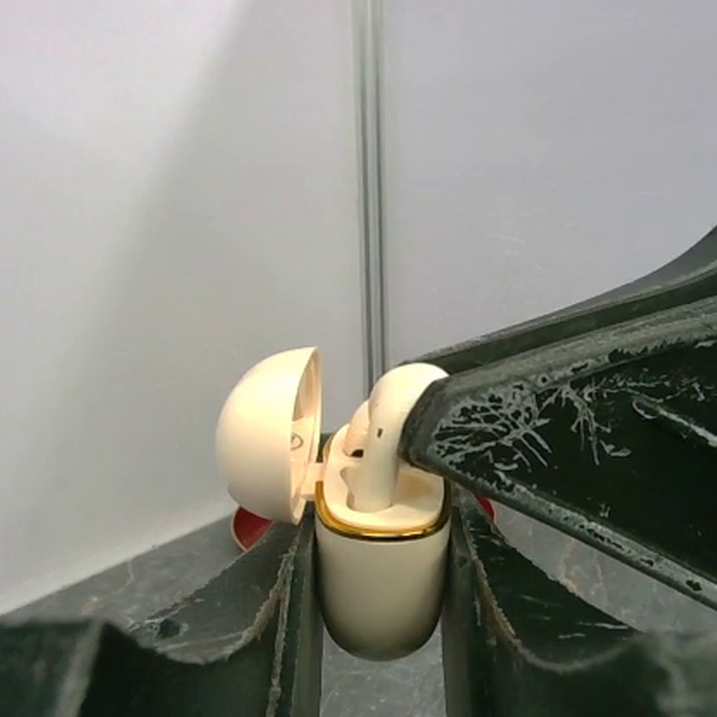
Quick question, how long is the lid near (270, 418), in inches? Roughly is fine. 1 inch.
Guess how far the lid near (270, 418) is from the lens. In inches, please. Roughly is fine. 5 inches.
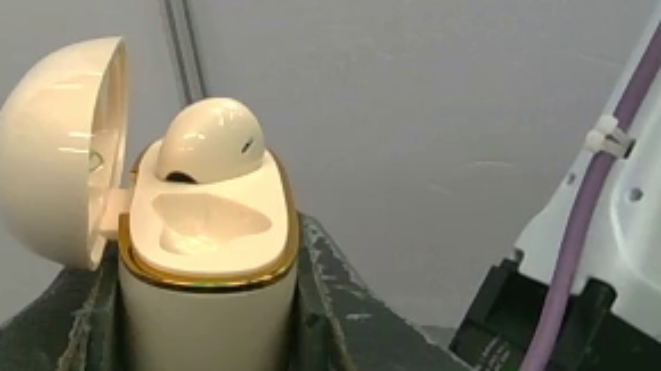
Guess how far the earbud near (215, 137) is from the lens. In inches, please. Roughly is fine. 5 inches.
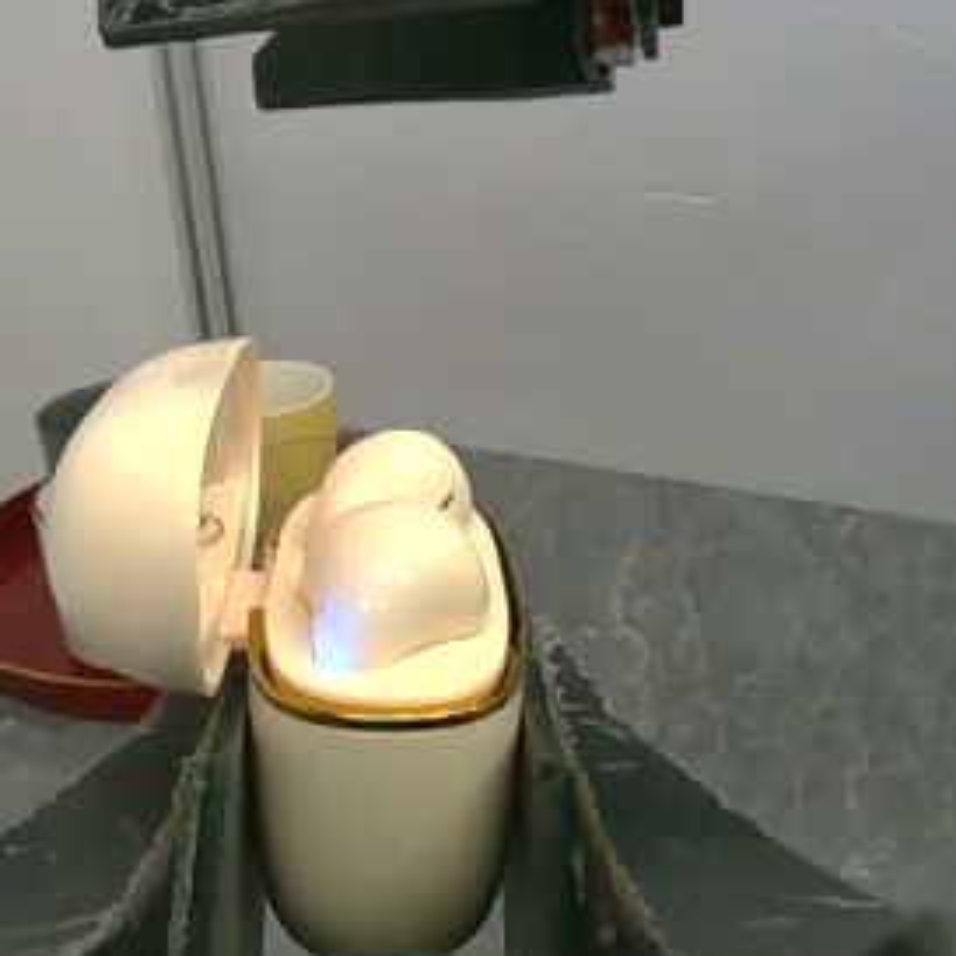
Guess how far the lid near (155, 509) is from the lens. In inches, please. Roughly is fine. 5 inches.
